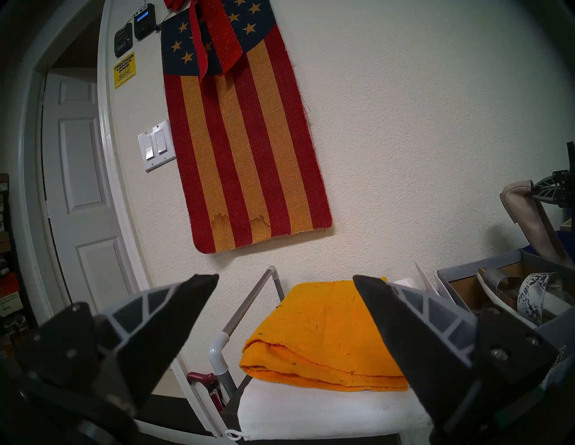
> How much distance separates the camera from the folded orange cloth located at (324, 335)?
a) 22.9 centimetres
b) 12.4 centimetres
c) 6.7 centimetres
a)
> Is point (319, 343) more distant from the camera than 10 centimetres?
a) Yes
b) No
a)
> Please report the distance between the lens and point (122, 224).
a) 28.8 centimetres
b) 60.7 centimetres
b)
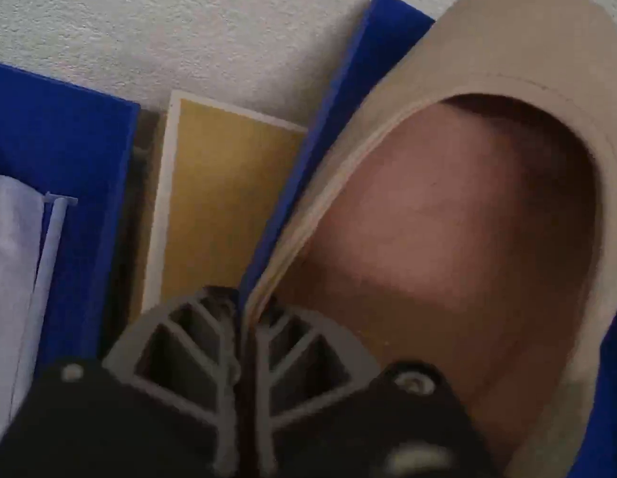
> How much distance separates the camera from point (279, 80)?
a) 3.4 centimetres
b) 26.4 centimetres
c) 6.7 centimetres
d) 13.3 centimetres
b)
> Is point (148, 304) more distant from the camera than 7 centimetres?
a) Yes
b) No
a)
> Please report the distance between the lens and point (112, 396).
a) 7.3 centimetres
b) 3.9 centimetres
a)
